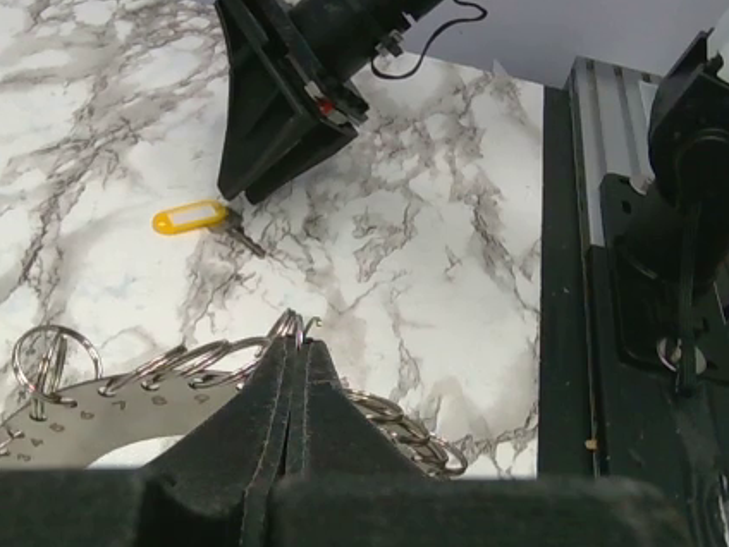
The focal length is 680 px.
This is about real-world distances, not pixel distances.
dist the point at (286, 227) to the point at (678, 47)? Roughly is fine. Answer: 47 centimetres
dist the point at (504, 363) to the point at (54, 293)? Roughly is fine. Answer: 26 centimetres
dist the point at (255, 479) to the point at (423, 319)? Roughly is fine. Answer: 34 centimetres
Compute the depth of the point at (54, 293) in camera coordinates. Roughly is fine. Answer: 38 centimetres
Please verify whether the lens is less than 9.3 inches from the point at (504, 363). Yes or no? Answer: no
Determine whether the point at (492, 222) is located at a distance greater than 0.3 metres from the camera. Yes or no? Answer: yes
